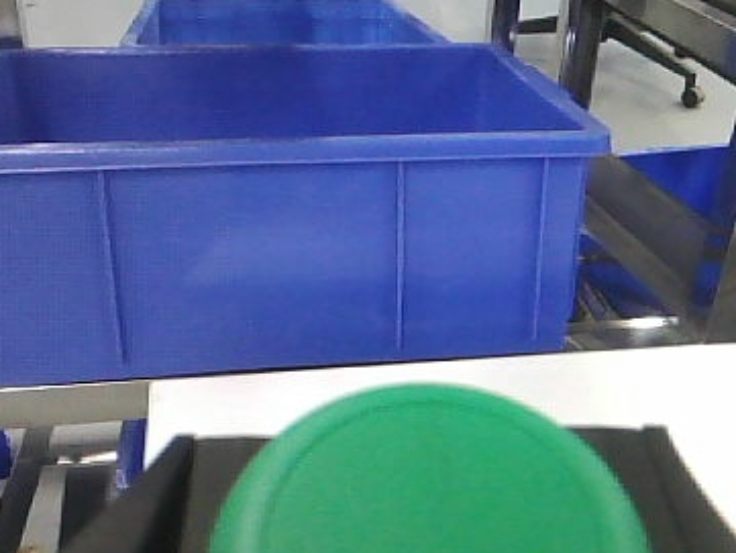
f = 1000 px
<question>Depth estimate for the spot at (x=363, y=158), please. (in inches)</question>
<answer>about 25.5in</answer>
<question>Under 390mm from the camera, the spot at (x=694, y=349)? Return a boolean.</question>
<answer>false</answer>
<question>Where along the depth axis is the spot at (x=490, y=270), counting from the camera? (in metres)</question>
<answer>about 0.704m</answer>
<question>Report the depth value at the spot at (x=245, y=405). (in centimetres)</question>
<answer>about 61.1cm</answer>
